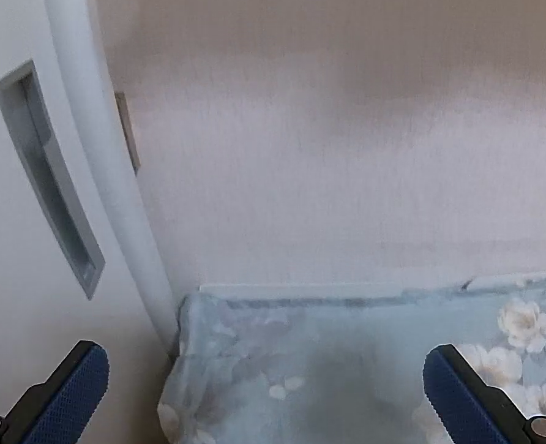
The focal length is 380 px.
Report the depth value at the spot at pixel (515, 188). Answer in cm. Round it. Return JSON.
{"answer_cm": 40}

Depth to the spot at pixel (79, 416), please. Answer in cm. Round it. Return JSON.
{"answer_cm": 8}

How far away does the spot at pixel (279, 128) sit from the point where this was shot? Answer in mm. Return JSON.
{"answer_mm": 370}

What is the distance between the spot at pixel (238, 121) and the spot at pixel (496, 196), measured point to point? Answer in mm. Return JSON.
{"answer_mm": 323}

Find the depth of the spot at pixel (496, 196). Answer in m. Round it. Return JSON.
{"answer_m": 0.41}

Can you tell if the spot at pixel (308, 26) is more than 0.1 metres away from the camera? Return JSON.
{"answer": true}

